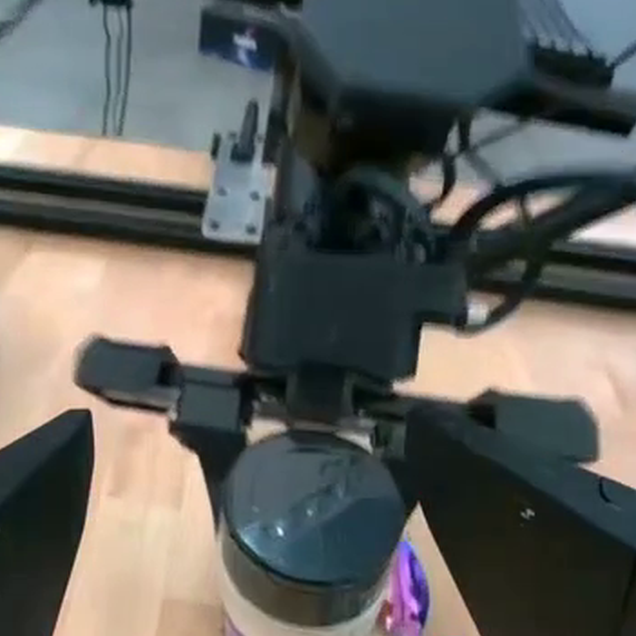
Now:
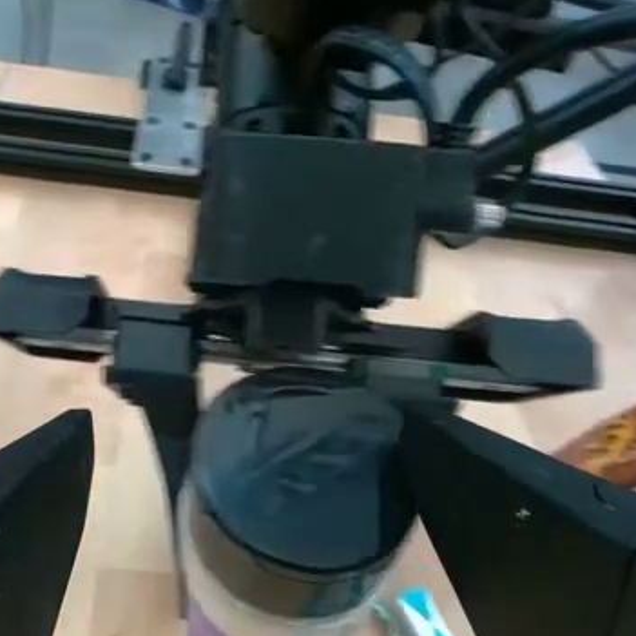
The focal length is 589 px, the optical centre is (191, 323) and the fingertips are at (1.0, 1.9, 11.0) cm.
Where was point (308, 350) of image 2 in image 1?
[339, 415]
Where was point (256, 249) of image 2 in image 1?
[288, 337]
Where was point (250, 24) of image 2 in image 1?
[298, 149]
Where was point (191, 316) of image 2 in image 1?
[242, 382]
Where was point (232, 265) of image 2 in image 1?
[270, 349]
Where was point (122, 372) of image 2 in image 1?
[183, 426]
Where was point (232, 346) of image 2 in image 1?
[277, 408]
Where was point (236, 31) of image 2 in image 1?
[289, 148]
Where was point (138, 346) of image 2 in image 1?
[197, 406]
